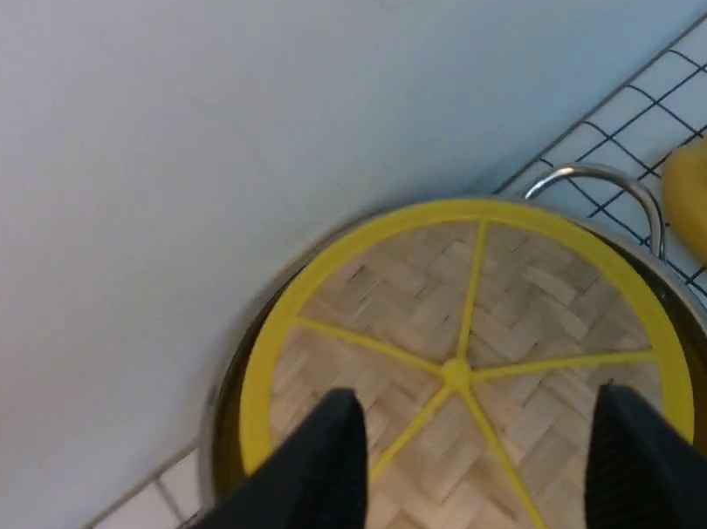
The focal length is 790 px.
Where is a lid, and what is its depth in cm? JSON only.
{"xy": [469, 311], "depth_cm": 38.8}
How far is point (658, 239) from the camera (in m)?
0.515
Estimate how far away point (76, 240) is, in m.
0.305
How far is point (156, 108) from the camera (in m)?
0.290
